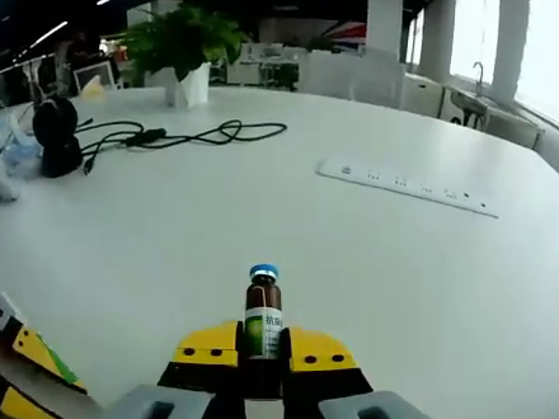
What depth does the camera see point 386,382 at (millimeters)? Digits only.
144
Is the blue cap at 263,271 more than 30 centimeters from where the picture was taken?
no
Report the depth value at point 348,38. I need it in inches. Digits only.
178
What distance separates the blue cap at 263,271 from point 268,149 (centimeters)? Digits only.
36
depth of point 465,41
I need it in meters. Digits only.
2.28
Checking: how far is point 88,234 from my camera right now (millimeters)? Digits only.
252
